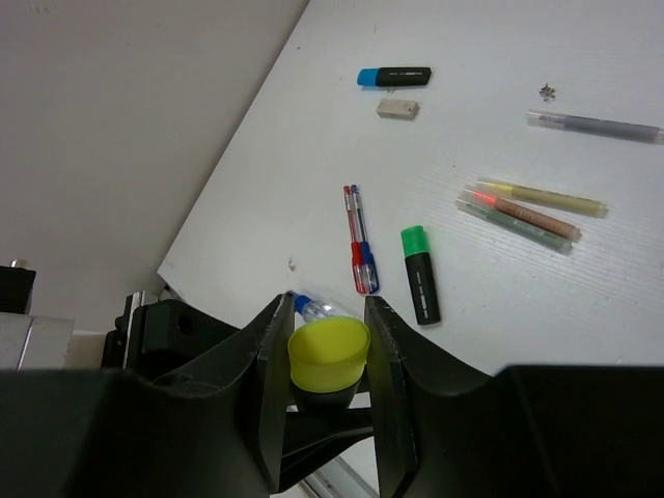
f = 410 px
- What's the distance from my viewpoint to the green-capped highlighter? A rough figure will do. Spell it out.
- four hundred twenty-two millimetres
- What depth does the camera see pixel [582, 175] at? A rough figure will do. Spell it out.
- three hundred seventy-seven millimetres
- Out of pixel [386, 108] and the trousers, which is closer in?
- not found
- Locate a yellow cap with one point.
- [329, 354]
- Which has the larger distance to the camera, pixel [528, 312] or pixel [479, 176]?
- pixel [479, 176]
